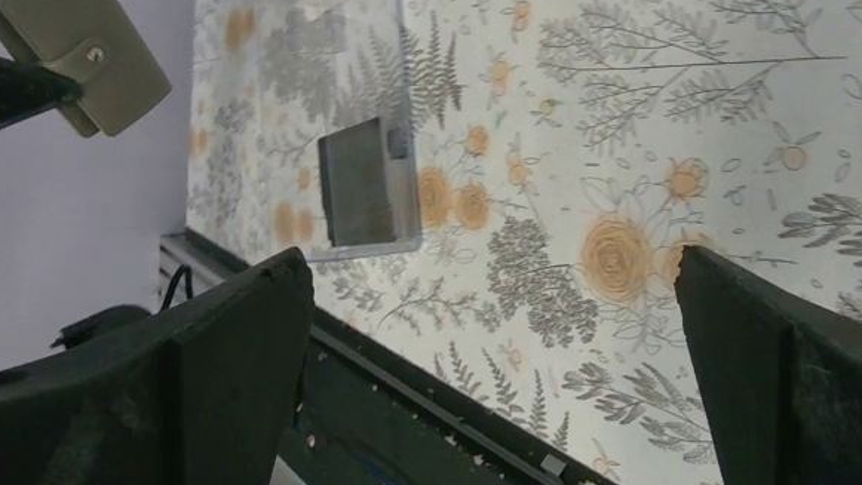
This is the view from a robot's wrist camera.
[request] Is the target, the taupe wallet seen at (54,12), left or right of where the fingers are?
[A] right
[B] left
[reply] B
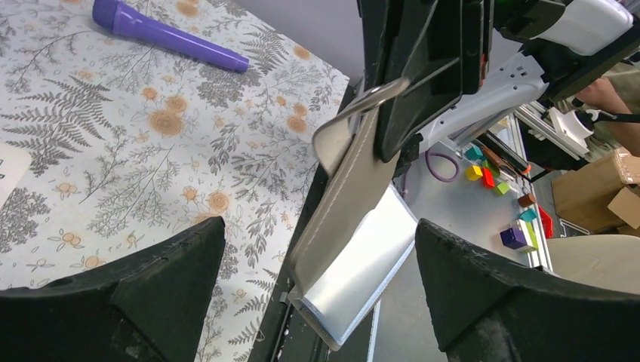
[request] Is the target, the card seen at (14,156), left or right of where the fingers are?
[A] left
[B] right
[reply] A
